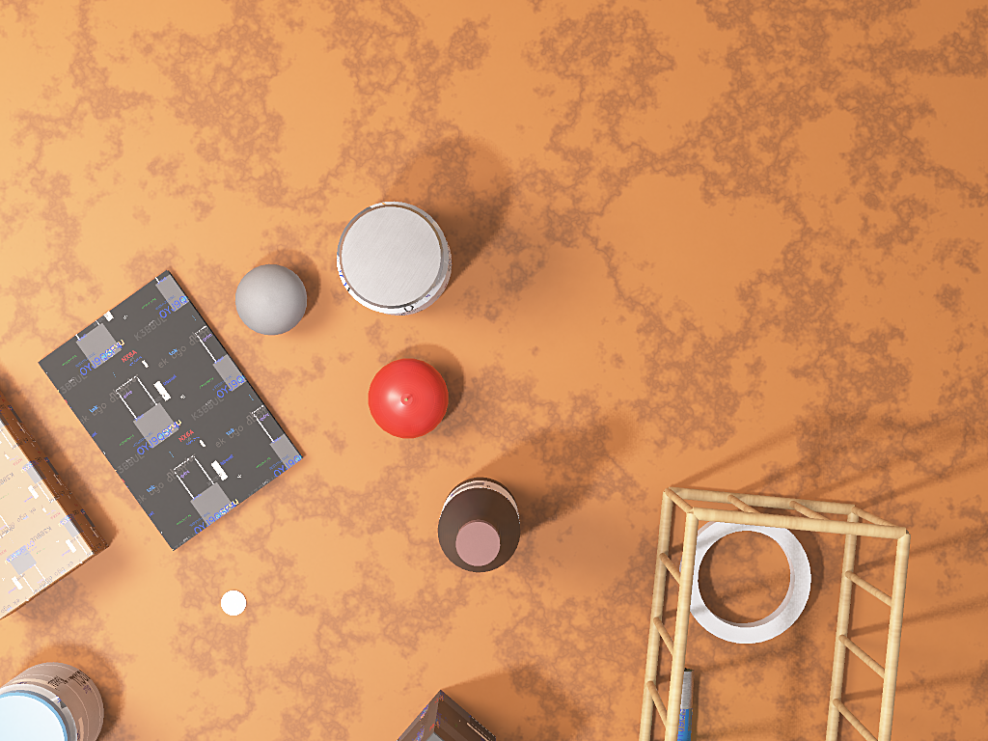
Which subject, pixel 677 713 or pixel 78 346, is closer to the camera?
pixel 677 713

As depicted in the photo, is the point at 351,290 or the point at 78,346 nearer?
the point at 351,290

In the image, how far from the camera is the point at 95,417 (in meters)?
1.59

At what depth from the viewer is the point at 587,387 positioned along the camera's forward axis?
1596 mm

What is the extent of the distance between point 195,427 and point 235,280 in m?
0.12

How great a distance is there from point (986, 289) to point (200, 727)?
713 mm

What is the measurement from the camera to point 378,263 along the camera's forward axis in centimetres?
146.1

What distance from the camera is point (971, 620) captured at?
1.60 m

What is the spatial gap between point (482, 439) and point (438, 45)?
31.3 centimetres

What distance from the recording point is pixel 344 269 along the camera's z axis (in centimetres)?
146.1

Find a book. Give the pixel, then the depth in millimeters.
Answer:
[170,410], 1586 millimeters

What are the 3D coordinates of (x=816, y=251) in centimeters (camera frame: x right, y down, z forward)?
(25.5, -9.4, 159.5)

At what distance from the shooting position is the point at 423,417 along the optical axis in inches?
60.78

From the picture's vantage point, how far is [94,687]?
1587 mm

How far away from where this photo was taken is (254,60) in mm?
1593

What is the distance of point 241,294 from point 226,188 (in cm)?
9.8

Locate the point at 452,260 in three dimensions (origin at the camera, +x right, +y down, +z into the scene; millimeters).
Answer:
(-32, -87, 1595)

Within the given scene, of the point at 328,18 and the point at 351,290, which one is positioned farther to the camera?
the point at 328,18
